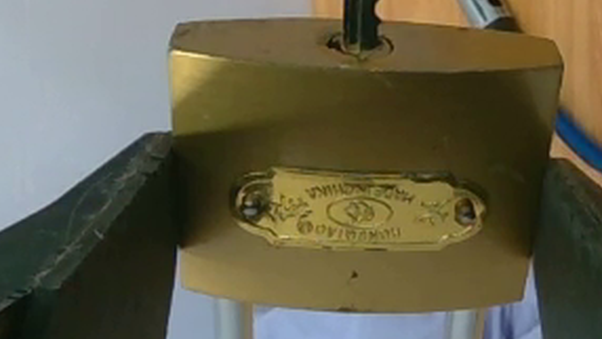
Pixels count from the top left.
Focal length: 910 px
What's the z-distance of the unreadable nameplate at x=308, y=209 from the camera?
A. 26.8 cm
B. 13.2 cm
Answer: B. 13.2 cm
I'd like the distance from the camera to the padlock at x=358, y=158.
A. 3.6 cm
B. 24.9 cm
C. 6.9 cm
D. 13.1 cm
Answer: D. 13.1 cm
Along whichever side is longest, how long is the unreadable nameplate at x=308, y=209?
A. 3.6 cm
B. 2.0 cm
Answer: A. 3.6 cm
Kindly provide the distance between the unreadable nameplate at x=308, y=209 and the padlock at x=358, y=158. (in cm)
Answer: 1.1 cm.
